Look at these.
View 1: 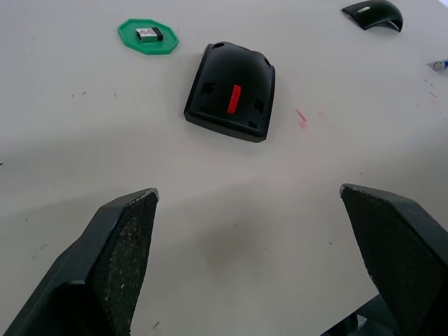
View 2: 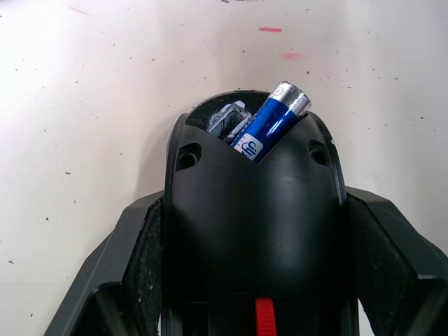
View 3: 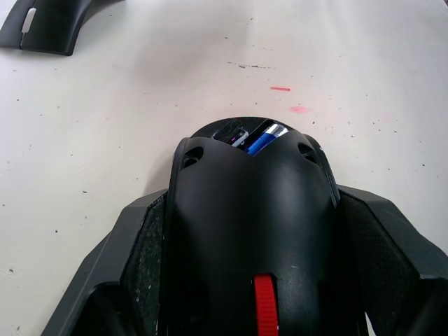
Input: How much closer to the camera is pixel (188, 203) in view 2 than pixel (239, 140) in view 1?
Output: 4.0 in
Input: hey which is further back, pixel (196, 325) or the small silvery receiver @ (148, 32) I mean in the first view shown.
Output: the small silvery receiver @ (148, 32)
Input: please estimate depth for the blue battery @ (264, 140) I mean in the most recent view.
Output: 4.0 in
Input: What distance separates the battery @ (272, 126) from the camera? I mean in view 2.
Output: 3.4 in
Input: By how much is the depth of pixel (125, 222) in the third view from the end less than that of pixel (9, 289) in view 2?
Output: 0.8 in
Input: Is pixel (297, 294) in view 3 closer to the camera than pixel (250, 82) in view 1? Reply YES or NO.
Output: YES
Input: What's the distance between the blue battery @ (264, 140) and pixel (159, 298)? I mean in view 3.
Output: 2.5 in
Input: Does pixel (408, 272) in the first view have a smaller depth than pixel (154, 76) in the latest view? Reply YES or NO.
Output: YES
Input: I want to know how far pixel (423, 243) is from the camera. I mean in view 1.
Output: 2.4 in
